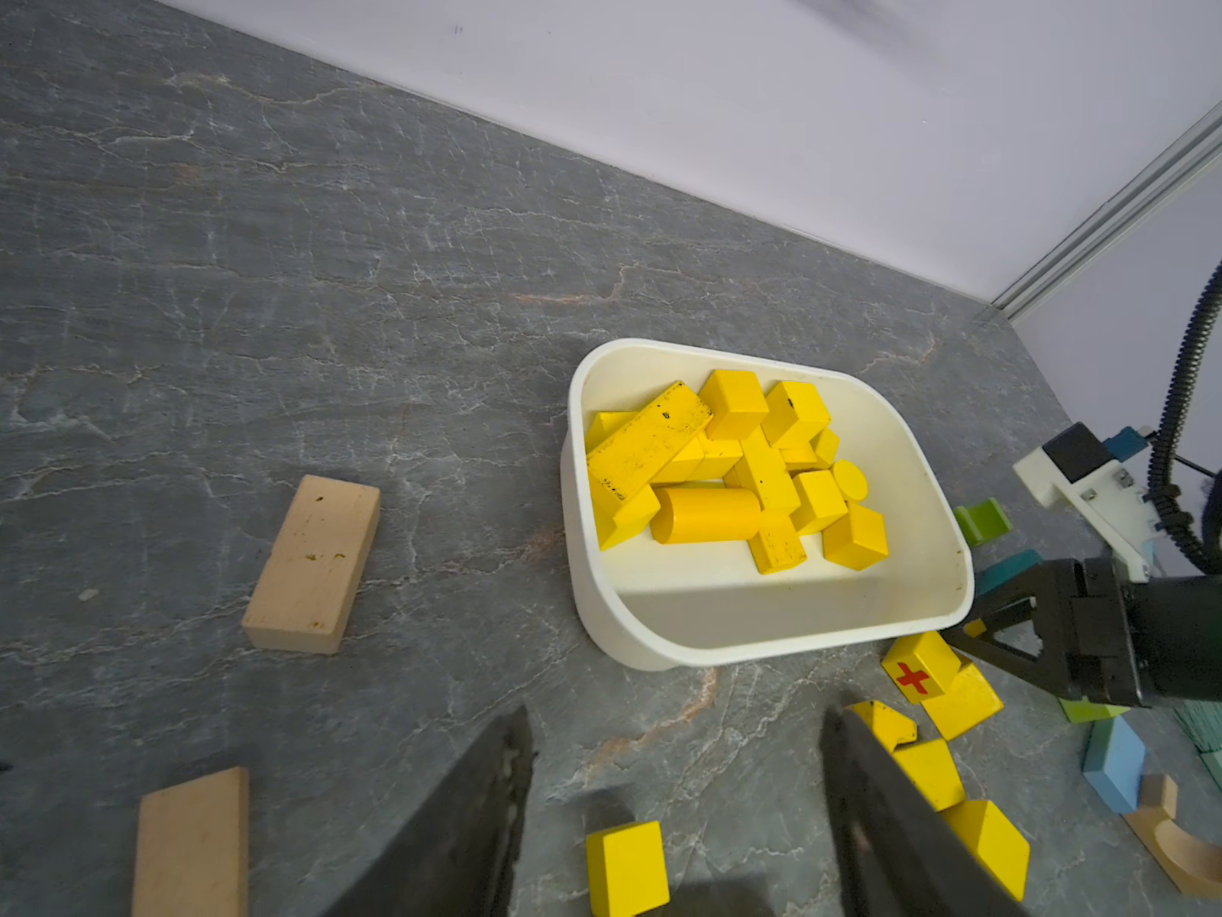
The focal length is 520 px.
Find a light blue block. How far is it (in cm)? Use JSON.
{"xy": [1113, 753], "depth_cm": 35.8}
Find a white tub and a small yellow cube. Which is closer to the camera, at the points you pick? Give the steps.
White tub: at (670, 603), depth ≈ 28.6 cm
Small yellow cube: at (625, 867), depth ≈ 19.6 cm
Compare the depths: 19.6 < 28.6
Answer: small yellow cube
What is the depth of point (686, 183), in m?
0.539
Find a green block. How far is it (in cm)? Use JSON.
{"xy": [981, 520], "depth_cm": 41.7}
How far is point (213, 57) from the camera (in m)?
0.346
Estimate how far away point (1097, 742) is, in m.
0.368
